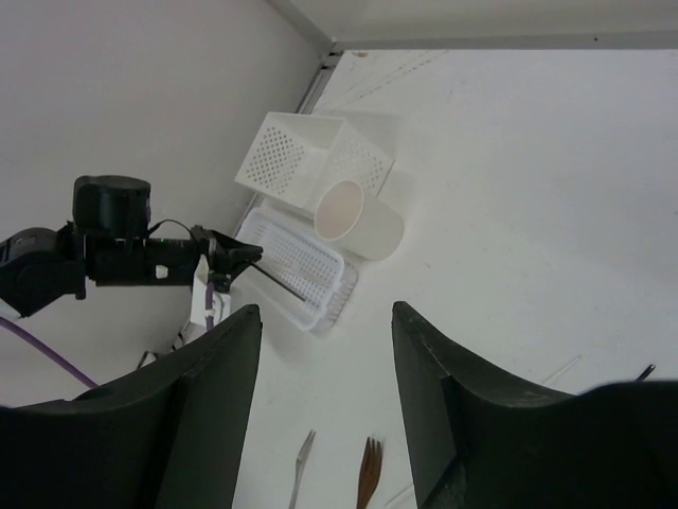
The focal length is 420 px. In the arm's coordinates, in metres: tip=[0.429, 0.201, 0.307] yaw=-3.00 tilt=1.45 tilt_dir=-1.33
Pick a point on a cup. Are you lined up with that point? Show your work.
Cup: at (368, 225)
Going straight down, the gripper lands at: (562, 417)
Gap right in the picture ≈ -0.130 m
Gap up in the picture ≈ 0.208 m
Picture right, in the arm's axes = (cos(yaw), sin(yaw)) = (cos(-3.00), sin(-3.00)) = (-0.990, -0.141)
Picture up, in the arm's axes = (-sin(yaw), cos(yaw)) = (0.141, -0.990)
Move = gap right · picture right + gap up · picture up = -0.130 · (-0.990, -0.141) + 0.208 · (0.141, -0.990) = (0.158, -0.188) m
Target = tip + move = (0.429, 0.201) + (0.158, -0.188) = (0.587, 0.013) m
Distance to move = √(0.158² + (-0.188)²) = 0.246 m
Lined up (within 0.02 m)? 0.246 ≥ 0.02, so no
